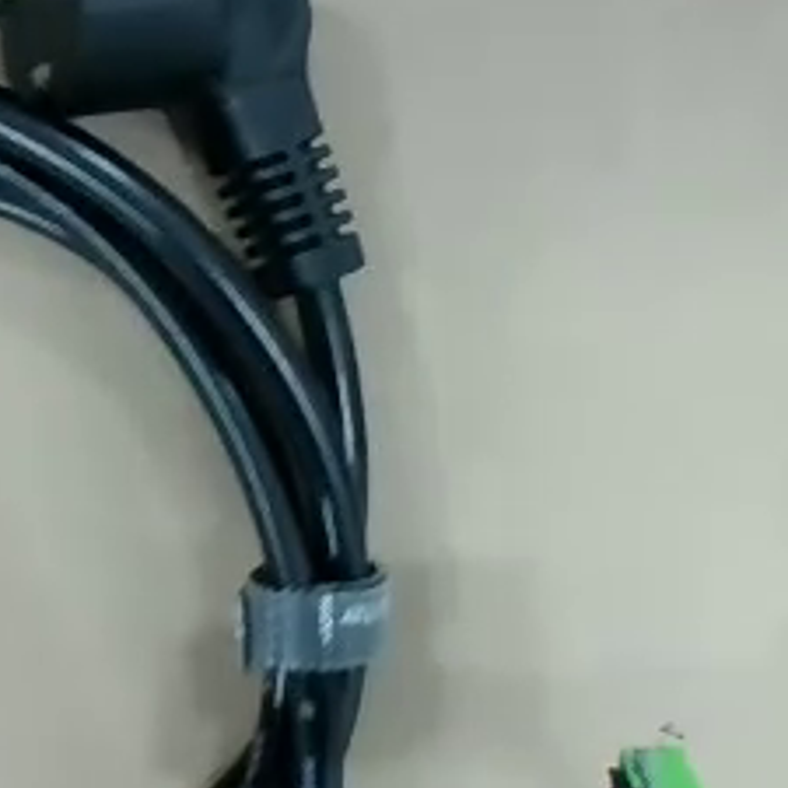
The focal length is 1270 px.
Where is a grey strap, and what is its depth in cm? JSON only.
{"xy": [320, 628], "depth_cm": 16.1}
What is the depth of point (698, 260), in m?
0.17
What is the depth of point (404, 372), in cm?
17.8
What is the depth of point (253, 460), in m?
0.16
